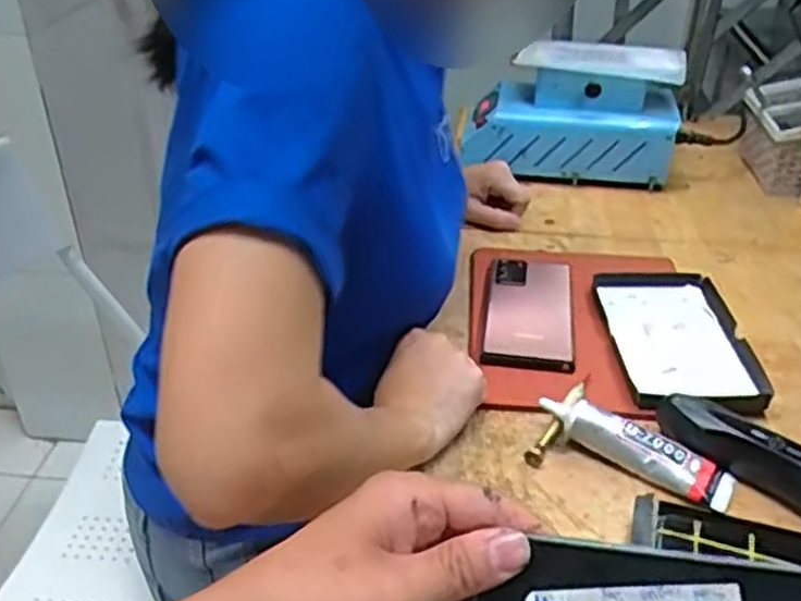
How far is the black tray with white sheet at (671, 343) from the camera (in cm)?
69.1
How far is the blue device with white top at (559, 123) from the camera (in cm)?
94.8
